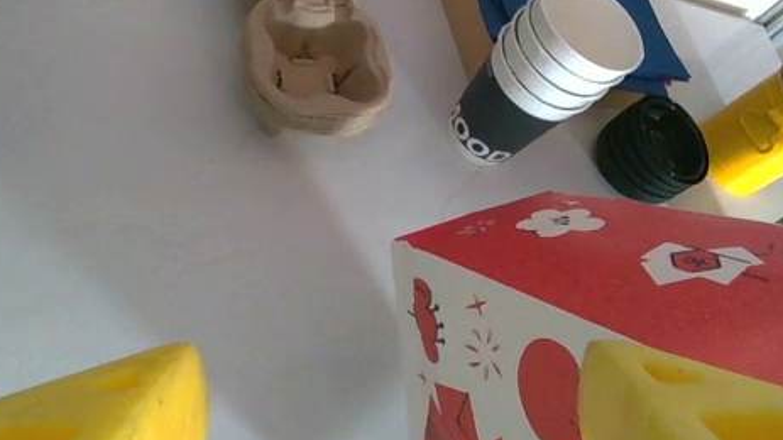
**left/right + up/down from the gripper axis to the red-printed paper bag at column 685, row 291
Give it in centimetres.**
You'd move 10.1 centimetres to the right and 7.5 centimetres down.

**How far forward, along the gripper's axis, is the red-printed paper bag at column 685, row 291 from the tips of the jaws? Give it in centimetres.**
11.0 centimetres along the approach axis.

